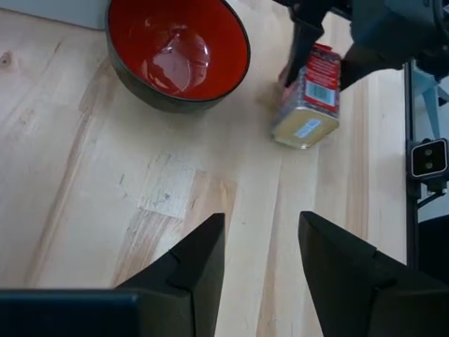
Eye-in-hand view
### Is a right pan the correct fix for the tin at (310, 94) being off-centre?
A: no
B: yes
B

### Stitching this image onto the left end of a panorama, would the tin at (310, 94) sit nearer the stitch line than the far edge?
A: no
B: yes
B

